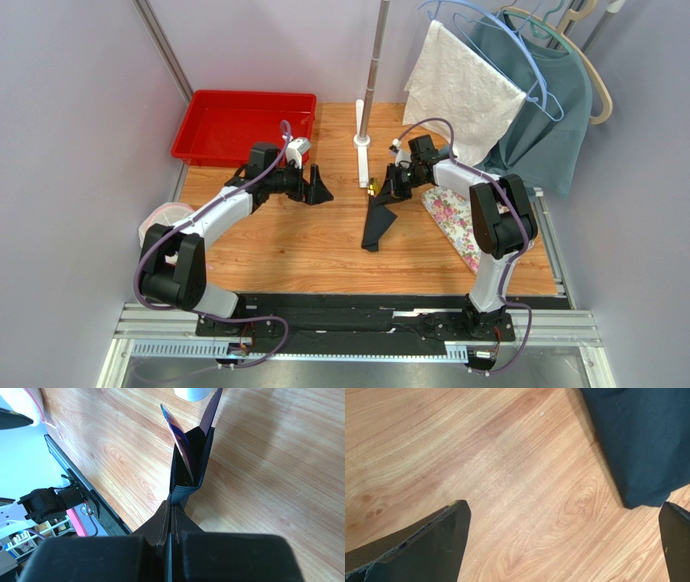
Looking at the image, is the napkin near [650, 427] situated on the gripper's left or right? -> right
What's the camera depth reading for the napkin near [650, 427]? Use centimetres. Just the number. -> 30.2
